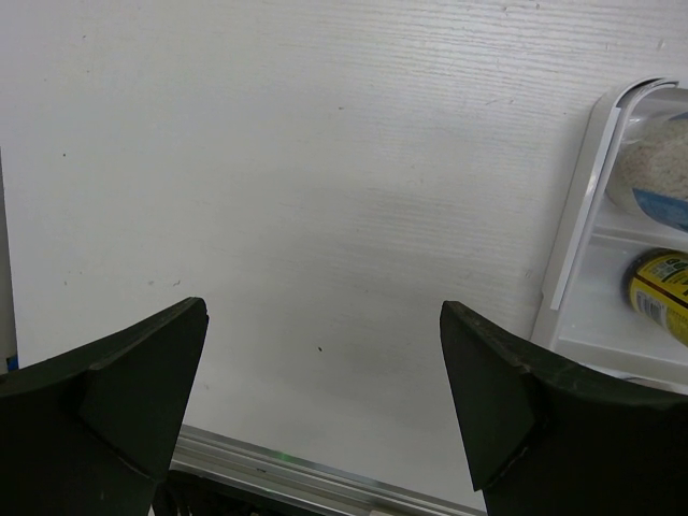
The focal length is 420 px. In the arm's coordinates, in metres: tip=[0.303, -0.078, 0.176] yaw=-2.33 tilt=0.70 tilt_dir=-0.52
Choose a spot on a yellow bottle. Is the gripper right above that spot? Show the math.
Yellow bottle: at (661, 291)
Going straight down, the gripper lands at: (375, 239)
Error right in the picture ≈ 0.162 m
Error up in the picture ≈ -0.014 m
Picture right, in the arm's axes = (cos(yaw), sin(yaw)) = (cos(-2.33), sin(-2.33)) = (-0.688, -0.725)
Picture up, in the arm's axes = (-sin(yaw), cos(yaw)) = (0.725, -0.688)
Move = error right · picture right + error up · picture up = 0.162 · (-0.688, -0.725) + (-0.014) · (0.725, -0.688) = (-0.122, -0.108) m
Target = tip + move = (0.303, -0.078) + (-0.122, -0.108) = (0.181, -0.186) m
Length of the move = √((-0.122)² + (-0.108)²) = 0.163 m
Lined up (within 0.02 m)? 0.163 ≥ 0.02, so no
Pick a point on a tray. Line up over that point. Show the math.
Tray: at (581, 215)
Going straight down, the gripper lands at: (375, 239)
Error right in the picture ≈ 0.122 m
Error up in the picture ≈ 0.024 m
Picture right, in the arm's axes = (cos(yaw), sin(yaw)) = (cos(-2.33), sin(-2.33)) = (-0.688, -0.725)
Picture up, in the arm's axes = (-sin(yaw), cos(yaw)) = (0.725, -0.688)
Move = error right · picture right + error up · picture up = 0.122 · (-0.688, -0.725) + 0.024 · (0.725, -0.688) = (-0.067, -0.105) m
Target = tip + move = (0.303, -0.078) + (-0.067, -0.105) = (0.236, -0.183) m
Length of the move = √((-0.067)² + (-0.105)²) = 0.125 m
Lined up to begin with (within 0.02 m)? 0.125 ≥ 0.02, so no
